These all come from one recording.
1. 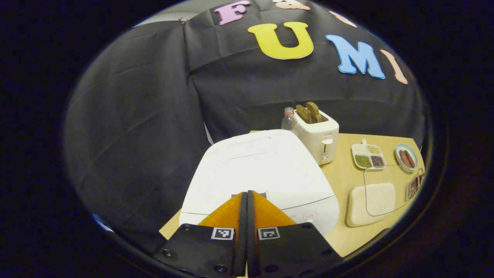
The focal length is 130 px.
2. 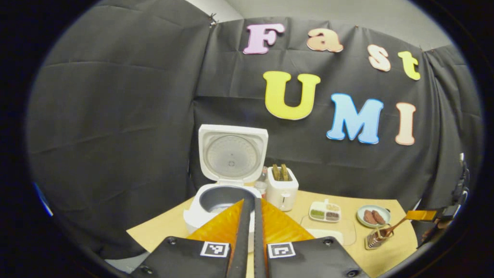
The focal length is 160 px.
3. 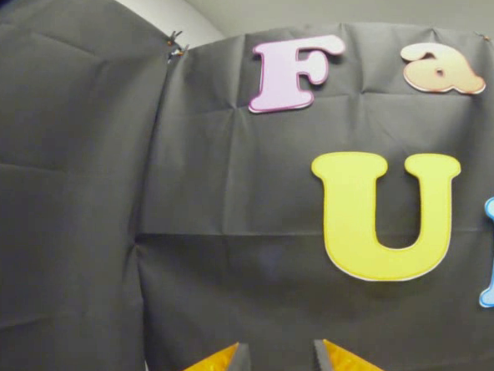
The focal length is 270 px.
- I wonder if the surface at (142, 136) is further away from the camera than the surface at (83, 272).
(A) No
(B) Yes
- (B) Yes
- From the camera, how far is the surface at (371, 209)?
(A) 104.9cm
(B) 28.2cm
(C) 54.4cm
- (C) 54.4cm
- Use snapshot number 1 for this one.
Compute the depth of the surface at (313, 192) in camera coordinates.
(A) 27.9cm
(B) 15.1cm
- (B) 15.1cm
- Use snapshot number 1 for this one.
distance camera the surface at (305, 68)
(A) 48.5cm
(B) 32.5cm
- (A) 48.5cm
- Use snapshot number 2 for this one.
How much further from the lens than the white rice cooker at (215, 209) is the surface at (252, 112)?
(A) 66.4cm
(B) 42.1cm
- (B) 42.1cm
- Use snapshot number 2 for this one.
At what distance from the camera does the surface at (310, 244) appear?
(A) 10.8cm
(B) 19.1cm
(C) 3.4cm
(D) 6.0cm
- (D) 6.0cm
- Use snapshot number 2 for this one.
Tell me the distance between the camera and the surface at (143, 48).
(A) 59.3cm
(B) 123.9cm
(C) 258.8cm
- (A) 59.3cm
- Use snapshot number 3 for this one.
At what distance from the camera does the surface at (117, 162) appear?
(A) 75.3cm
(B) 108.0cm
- (A) 75.3cm
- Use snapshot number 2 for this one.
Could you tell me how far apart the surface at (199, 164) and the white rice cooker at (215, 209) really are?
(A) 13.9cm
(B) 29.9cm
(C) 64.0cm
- (C) 64.0cm
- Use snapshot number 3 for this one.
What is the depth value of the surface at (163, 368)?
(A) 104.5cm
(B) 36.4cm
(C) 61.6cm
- (C) 61.6cm
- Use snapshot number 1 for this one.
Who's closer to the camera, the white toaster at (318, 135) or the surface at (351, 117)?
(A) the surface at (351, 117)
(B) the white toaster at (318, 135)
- (B) the white toaster at (318, 135)
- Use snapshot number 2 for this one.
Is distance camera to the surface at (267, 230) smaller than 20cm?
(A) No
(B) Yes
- (B) Yes
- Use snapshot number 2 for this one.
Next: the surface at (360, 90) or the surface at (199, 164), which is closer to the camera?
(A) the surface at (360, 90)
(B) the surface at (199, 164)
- (A) the surface at (360, 90)
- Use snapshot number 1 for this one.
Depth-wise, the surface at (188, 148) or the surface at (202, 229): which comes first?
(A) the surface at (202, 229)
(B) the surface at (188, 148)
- (A) the surface at (202, 229)
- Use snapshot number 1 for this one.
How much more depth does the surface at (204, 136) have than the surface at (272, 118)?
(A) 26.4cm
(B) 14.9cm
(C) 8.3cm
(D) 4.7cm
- (B) 14.9cm
